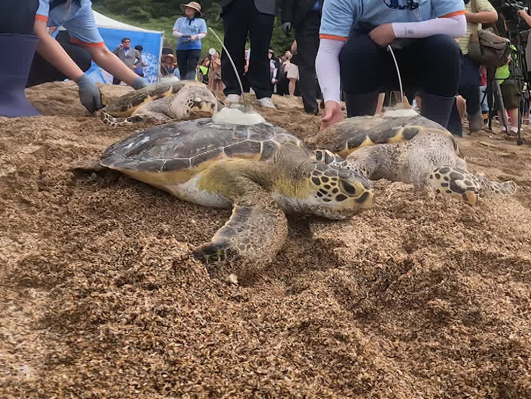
In terms of distance to the camera, which is greater: the sea turtle at (240, 177) or the black trousers at (413, 66)?
Answer: the black trousers
dist the black trousers at (413, 66) to the sea turtle at (240, 177)?
Answer: 1.1 m
